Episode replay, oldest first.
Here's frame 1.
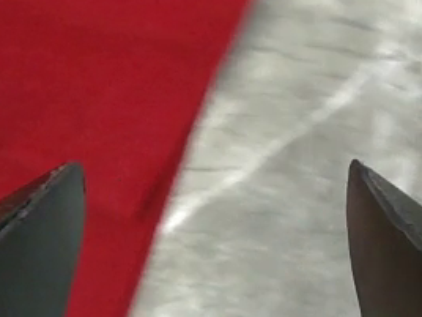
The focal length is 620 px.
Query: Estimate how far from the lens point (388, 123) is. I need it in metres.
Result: 0.285 meters.
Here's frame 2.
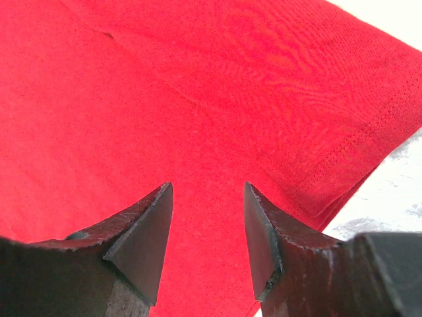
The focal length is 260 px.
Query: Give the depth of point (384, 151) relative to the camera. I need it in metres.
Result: 0.174 meters.
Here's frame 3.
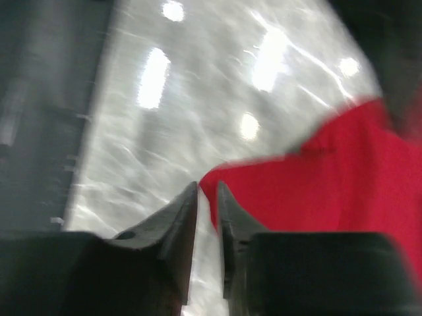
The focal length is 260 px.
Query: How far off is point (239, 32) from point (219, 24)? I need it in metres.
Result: 0.021 meters.
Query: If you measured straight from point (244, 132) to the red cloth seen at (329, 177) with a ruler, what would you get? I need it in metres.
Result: 0.099 meters.
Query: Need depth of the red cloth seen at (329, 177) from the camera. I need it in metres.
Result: 0.263 meters.
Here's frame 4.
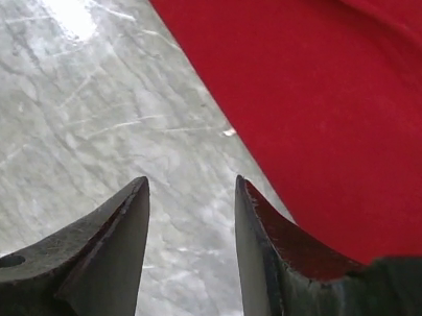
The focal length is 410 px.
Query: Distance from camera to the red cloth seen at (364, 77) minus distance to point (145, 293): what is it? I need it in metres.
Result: -0.048 meters.
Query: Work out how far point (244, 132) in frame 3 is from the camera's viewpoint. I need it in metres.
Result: 0.258 meters.
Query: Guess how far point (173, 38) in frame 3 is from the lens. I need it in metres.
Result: 0.247 meters.
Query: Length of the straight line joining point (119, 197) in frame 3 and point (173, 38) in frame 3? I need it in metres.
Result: 0.164 meters.
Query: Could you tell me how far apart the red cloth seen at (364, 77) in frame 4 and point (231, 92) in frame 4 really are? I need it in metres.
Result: 0.072 meters.
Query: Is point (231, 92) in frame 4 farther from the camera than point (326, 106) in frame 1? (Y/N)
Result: N.
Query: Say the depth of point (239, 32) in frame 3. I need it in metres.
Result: 0.251 meters.
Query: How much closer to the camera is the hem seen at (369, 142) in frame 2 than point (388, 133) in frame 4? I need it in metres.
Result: 0.050 meters.
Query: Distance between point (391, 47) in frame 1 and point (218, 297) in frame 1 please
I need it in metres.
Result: 0.137 meters.
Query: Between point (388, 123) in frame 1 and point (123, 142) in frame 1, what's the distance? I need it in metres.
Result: 0.122 meters.
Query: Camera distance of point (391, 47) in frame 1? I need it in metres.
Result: 0.283 meters.
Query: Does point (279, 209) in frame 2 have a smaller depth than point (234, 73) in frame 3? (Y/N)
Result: Y.
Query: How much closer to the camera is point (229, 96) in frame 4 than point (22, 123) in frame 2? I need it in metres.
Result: 0.045 meters.
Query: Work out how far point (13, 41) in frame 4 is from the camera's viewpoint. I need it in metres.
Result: 0.233 meters.
